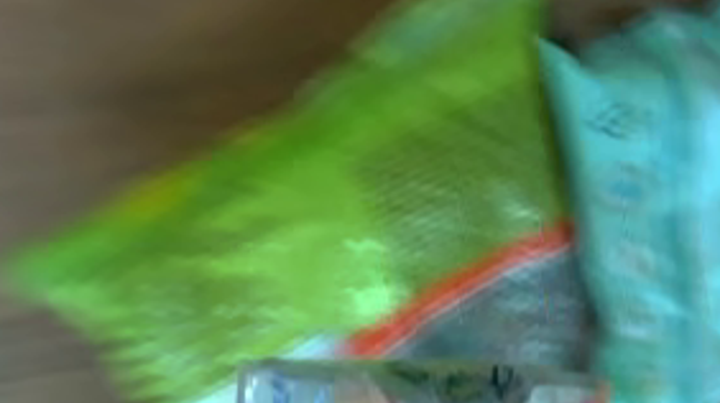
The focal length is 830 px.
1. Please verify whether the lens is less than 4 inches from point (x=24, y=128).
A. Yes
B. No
B
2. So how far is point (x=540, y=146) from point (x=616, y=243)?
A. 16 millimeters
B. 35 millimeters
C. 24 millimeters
B
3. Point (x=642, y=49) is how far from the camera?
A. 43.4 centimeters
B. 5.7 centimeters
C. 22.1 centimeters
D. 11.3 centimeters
C
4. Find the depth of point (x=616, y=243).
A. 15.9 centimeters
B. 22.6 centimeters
B
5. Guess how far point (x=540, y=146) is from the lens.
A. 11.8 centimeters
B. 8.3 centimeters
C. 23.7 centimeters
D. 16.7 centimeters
C
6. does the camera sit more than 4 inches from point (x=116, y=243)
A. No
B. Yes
B
